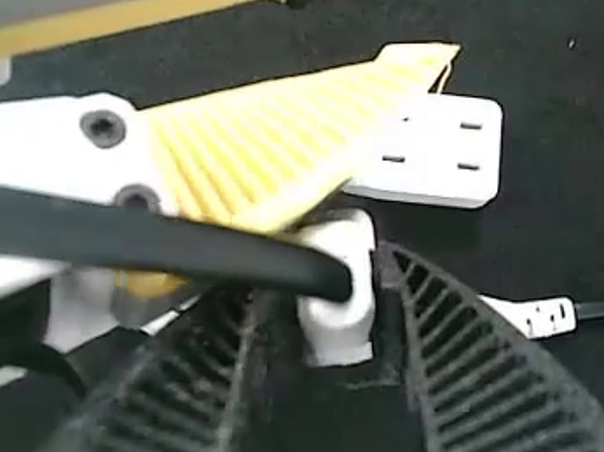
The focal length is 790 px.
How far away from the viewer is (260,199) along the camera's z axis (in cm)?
11.7

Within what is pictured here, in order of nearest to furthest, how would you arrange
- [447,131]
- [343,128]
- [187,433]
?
[187,433] → [343,128] → [447,131]

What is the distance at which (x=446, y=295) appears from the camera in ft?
0.38

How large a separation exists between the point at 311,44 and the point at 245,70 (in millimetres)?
23

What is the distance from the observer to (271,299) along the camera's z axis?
0.12 metres

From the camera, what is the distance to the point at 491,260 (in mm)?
244

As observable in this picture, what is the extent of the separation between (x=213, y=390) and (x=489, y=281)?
0.520 ft

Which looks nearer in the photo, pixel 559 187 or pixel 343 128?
pixel 343 128

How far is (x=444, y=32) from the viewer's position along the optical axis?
25.3 centimetres

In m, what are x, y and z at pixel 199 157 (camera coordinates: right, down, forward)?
(-0.014, -0.010, 0.114)

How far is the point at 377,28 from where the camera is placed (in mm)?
254

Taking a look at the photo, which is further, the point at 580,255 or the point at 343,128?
the point at 580,255

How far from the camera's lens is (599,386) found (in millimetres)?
238

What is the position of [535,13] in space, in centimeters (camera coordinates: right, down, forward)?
(7.7, -7.1, 25.4)

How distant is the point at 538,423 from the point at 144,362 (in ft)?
0.16

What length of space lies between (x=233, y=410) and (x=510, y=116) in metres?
0.18

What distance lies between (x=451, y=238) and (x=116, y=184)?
0.16m

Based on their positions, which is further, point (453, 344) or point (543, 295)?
point (543, 295)

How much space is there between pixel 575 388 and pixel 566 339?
154 millimetres

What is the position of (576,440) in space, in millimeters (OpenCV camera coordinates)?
(31, 24, 88)

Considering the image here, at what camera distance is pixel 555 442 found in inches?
3.47

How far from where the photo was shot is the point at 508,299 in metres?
0.24

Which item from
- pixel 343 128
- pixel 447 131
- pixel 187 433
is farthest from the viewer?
pixel 447 131
